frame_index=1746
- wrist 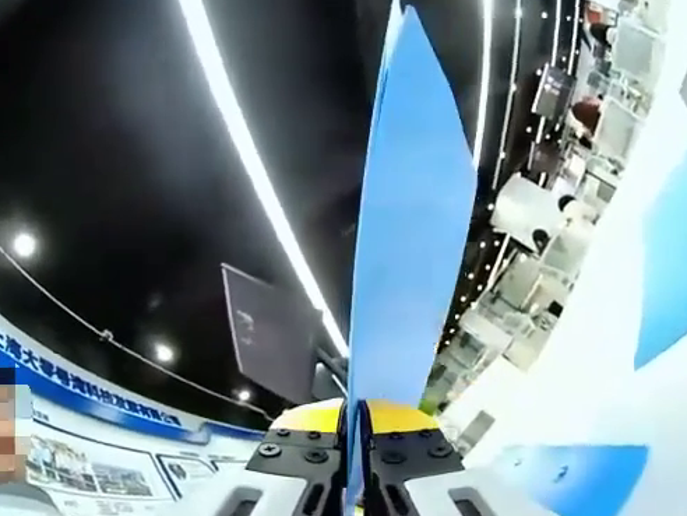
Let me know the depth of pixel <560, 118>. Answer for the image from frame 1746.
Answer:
212cm
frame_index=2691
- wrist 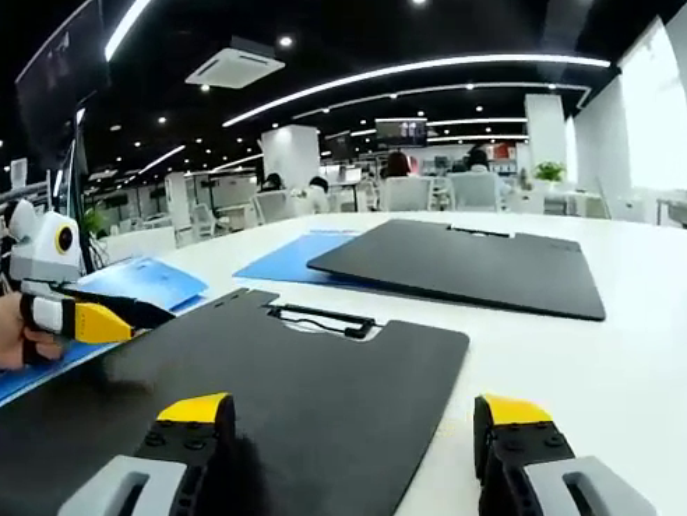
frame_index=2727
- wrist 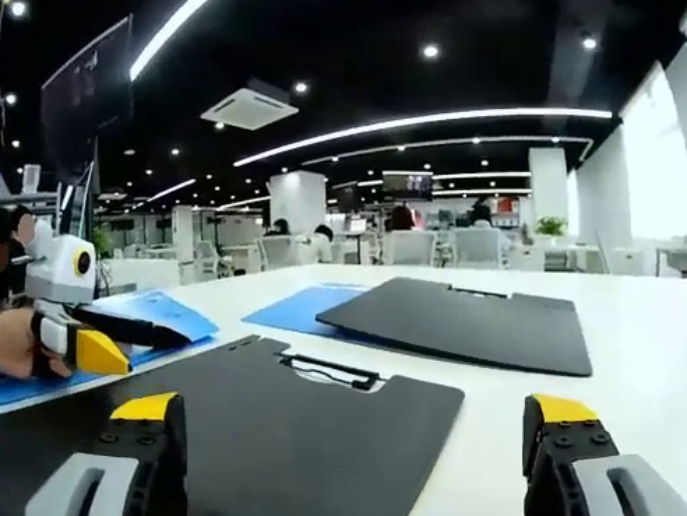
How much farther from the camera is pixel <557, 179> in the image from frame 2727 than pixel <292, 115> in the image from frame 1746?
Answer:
230cm
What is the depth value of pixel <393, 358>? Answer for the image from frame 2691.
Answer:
17cm
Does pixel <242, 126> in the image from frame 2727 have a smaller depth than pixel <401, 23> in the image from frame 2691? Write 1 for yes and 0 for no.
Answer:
0
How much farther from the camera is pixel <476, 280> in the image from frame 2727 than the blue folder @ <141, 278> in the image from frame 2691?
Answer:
39cm
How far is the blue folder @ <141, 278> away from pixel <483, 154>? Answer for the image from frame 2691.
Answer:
299cm
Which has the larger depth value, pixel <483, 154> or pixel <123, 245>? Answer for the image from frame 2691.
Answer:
pixel <483, 154>
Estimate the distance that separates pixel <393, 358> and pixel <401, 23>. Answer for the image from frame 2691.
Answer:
371cm
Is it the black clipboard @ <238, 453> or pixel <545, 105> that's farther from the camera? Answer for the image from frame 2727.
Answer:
pixel <545, 105>
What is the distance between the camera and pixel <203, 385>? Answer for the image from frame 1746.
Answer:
277cm
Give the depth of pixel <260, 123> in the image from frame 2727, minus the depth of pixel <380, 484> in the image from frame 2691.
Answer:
364cm
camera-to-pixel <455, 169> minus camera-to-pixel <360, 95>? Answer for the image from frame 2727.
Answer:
216cm
